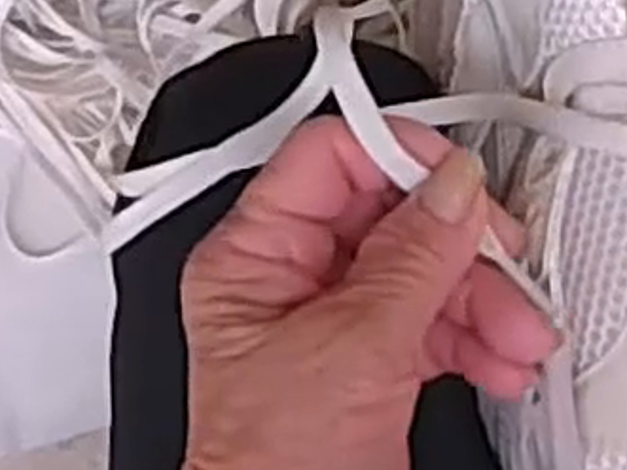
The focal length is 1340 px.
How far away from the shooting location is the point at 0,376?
816mm

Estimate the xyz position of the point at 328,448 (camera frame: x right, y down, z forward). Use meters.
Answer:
(0.003, 0.045, 0.287)

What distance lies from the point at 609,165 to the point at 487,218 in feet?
0.108

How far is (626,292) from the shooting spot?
325 millimetres

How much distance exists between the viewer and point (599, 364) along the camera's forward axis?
326 millimetres

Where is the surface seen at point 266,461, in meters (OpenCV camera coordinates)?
(-0.010, 0.048, 0.287)

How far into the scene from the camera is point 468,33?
0.374m

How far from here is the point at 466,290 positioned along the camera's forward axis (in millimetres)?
326

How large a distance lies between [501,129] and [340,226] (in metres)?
0.059

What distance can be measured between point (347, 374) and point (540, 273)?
2.67 inches

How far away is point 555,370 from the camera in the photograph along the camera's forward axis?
0.325m

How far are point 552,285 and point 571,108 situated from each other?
0.046m

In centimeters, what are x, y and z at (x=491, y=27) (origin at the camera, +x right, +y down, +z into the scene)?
(4.9, -5.7, 36.4)

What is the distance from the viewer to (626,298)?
1.064 ft

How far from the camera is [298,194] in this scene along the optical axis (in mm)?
317

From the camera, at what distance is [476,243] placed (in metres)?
0.317
